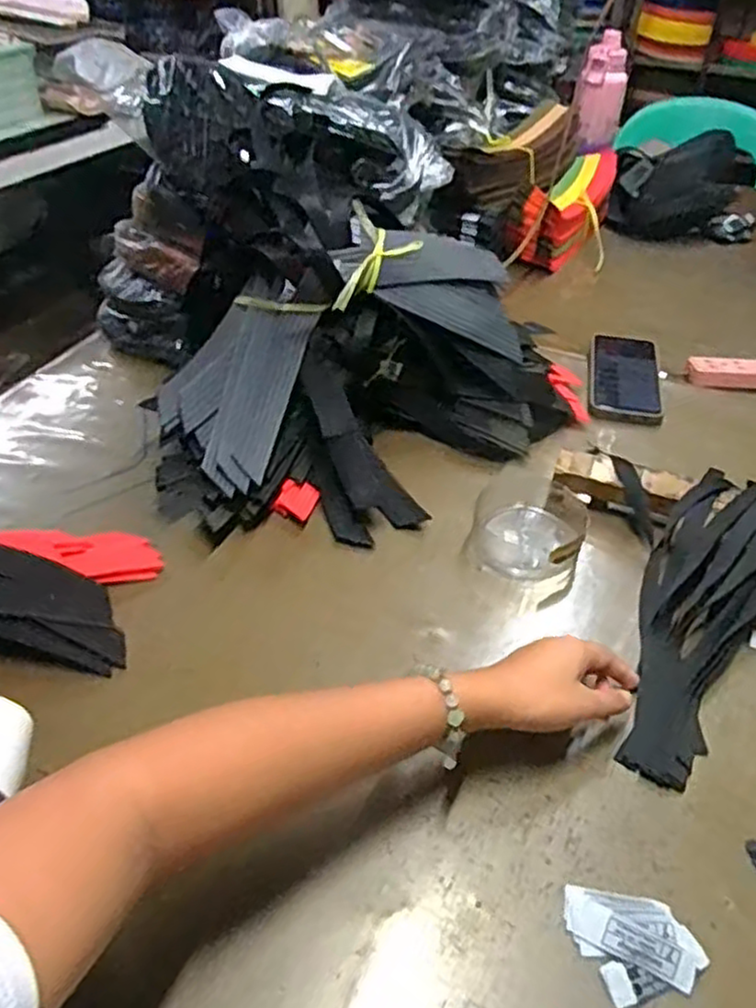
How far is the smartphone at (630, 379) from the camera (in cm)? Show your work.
Edges: (625, 337), (625, 422)
Real span across the view ≈ 10.1 cm
Apparent span = 422 − 337 = 85 px
Focal length ≈ 720 px
Depth = focal length × real span ÷ apparent span = 720 × 10.1 ÷ 85 = 85.6 cm
